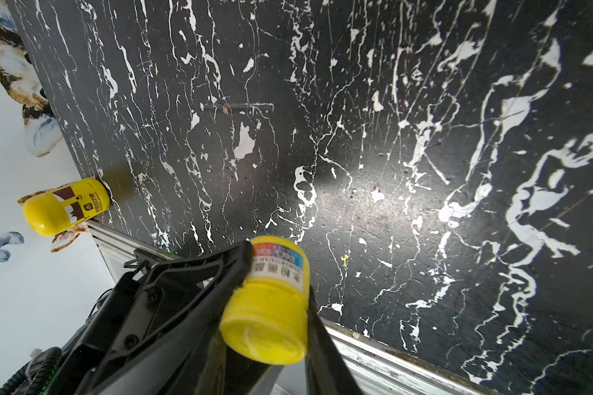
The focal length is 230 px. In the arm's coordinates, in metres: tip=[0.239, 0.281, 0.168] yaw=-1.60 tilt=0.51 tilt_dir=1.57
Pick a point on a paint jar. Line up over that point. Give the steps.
Paint jar: at (264, 327)
Going straight down, the gripper lands at: (269, 324)
Gap right in the image ≈ 0.004 m
Gap up in the image ≈ 0.018 m
Image right, in the arm's axes = (cos(yaw), sin(yaw)) = (cos(-1.60), sin(-1.60)) = (-0.029, -1.000)
Image up, in the arm's axes = (-sin(yaw), cos(yaw)) = (1.000, -0.029)
Move = gap right × image right + gap up × image up = 0.004 × (-0.029, -1.000) + 0.018 × (1.000, -0.029) = (0.018, -0.005) m
New position = tip + move = (0.239, 0.281) + (0.018, -0.005) = (0.257, 0.276) m
Distance to move = √(0.018² + (-0.005)²) = 0.019 m
Lined up before moving (within 0.02 m)? 0.019 < 0.02, so yes
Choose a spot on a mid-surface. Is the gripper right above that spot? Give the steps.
Mid-surface: at (380, 125)
Going straight down, the gripper lands at: (269, 324)
Gap right in the image ≈ 0.015 m
Gap up in the image ≈ 0.050 m
Image right, in the arm's axes = (cos(yaw), sin(yaw)) = (cos(-1.60), sin(-1.60)) = (-0.029, -1.000)
Image up, in the arm's axes = (-sin(yaw), cos(yaw)) = (1.000, -0.029)
Move = gap right × image right + gap up × image up = 0.015 × (-0.029, -1.000) + 0.050 × (1.000, -0.029) = (0.050, -0.016) m
New position = tip + move = (0.239, 0.281) + (0.050, -0.016) = (0.289, 0.265) m
Distance to move = √(0.050² + (-0.016)²) = 0.052 m
Lined up (within 0.02 m)? 0.052 ≥ 0.02, so no
